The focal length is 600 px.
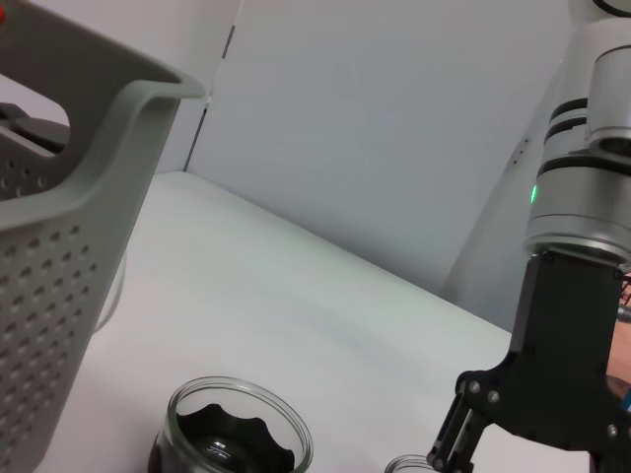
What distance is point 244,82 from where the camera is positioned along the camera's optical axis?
30.74 inches

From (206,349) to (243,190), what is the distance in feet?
1.350

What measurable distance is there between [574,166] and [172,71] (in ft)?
0.619

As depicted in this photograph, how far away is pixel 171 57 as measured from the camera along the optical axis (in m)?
0.671

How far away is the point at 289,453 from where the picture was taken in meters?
0.309

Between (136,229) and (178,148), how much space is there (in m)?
0.239

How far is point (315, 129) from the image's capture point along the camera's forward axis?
2.545ft

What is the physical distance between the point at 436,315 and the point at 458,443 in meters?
0.404

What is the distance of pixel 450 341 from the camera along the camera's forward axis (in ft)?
2.075

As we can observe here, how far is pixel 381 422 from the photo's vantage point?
1.426 feet

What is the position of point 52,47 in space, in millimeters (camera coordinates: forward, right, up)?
(267, -113, 85)

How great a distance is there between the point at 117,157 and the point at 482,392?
195 millimetres

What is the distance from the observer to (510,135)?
2.393 feet

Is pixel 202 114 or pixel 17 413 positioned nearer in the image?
pixel 17 413

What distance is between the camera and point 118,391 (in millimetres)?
353

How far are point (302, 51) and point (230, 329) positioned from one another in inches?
16.68

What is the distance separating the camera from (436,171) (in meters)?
0.757

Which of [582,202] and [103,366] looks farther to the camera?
[103,366]

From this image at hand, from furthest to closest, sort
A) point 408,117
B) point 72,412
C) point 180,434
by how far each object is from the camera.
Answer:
point 408,117
point 72,412
point 180,434

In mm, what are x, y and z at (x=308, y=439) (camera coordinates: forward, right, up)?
(315, 0, -104)

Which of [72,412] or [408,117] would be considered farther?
[408,117]

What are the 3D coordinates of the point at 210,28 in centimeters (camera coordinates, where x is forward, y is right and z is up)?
(71.9, -11.7, 25.3)

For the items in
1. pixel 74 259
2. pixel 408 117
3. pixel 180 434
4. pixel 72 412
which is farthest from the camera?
pixel 408 117
